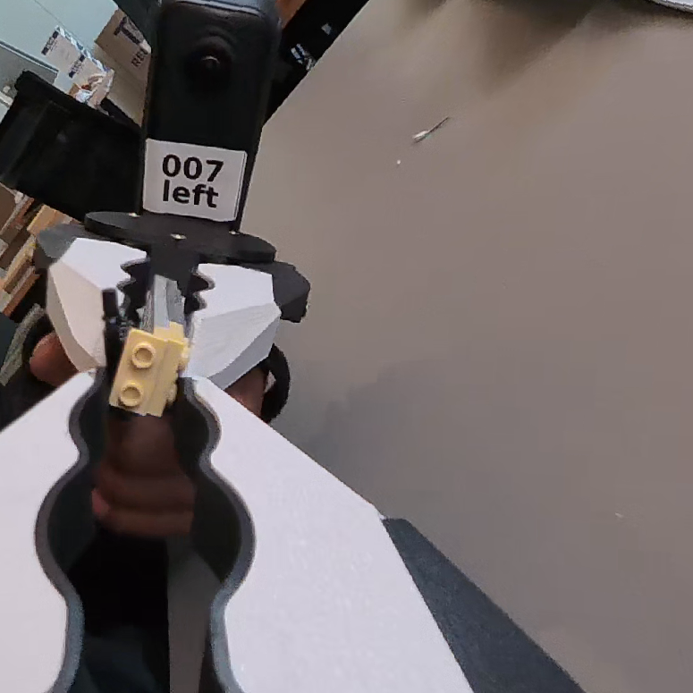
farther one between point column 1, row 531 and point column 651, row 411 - Point column 651, row 411
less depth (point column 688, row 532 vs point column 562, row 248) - Point column 688, row 532
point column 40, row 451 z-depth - 9.7 centimeters
